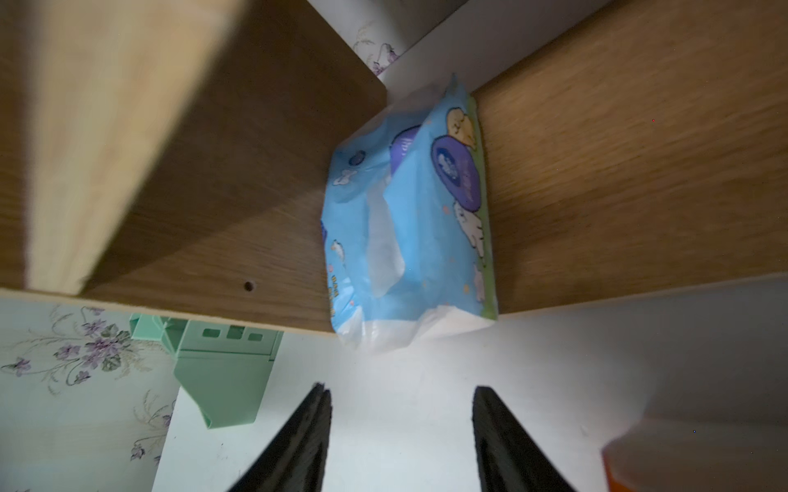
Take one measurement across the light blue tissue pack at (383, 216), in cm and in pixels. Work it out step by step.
Real span: about 9.7 cm
Opposite edges: (321, 223), (487, 206)
Span in pixels = sqrt((487 - 321)^2 + (223 - 206)^2) = 167 px
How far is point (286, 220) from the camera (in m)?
0.162
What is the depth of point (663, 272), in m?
0.109
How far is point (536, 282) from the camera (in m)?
0.137
